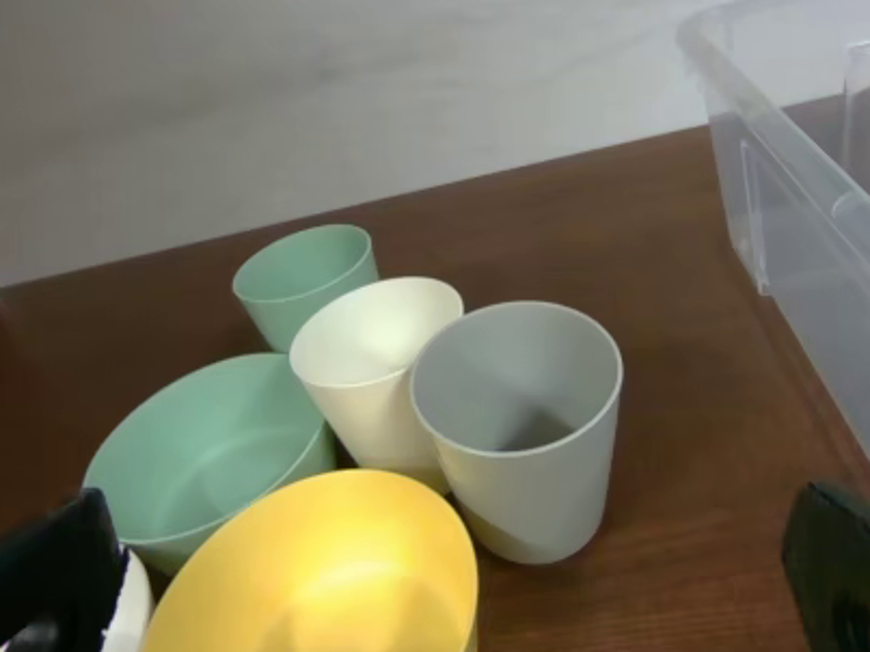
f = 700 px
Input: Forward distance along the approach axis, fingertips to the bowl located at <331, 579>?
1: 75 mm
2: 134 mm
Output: 2: 134 mm
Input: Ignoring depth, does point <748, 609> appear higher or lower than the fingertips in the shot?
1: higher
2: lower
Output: 2: lower
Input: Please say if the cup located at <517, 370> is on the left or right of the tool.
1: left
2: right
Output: 2: right
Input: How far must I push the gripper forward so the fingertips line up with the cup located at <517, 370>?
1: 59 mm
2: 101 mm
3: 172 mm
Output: 3: 172 mm
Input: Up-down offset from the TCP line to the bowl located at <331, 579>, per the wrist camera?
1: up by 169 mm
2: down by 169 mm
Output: 2: down by 169 mm
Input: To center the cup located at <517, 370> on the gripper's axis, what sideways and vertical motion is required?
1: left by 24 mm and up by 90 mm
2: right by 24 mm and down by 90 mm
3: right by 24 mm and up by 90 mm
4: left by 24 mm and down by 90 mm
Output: 2: right by 24 mm and down by 90 mm
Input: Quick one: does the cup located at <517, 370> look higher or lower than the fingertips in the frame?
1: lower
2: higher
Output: 2: higher
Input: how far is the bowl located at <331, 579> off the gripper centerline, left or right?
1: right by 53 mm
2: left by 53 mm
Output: 2: left by 53 mm
